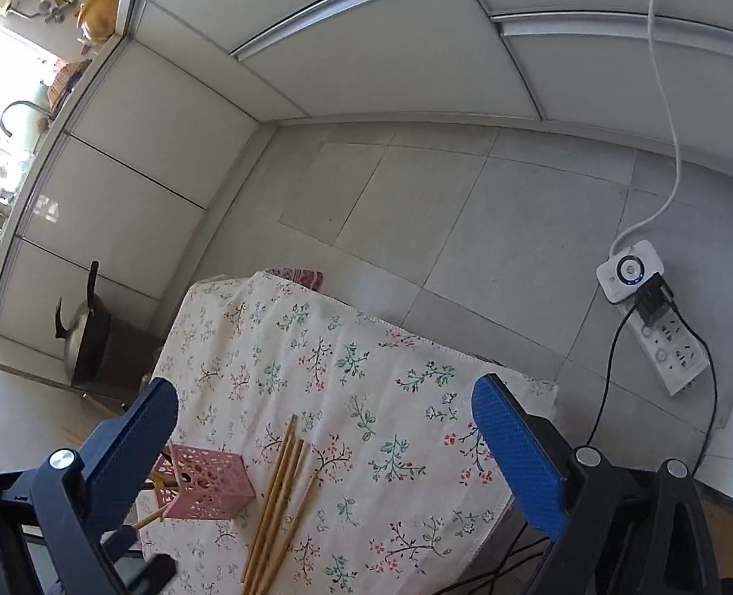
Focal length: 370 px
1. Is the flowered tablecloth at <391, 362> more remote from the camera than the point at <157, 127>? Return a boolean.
False
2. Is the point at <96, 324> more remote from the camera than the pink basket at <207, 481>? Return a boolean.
True
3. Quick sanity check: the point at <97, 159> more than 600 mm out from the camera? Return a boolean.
True
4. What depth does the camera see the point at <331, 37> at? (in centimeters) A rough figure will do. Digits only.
56
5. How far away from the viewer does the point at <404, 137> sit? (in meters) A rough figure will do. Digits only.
0.85
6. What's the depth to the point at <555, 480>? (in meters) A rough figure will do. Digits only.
0.07
